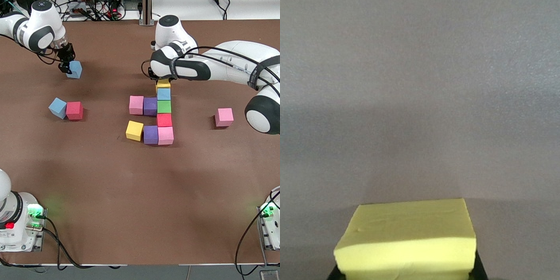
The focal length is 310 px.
As far as I can tell, the yellow block near (406, 263) is 12.6 centimeters from the camera.
The camera's distance to point (339, 49) comes out to 17.2 centimeters.
Point (305, 68) appears at a camera distance of 17.4 centimeters.
From where the picture was taken, point (491, 63) is about 17.1 centimeters away.
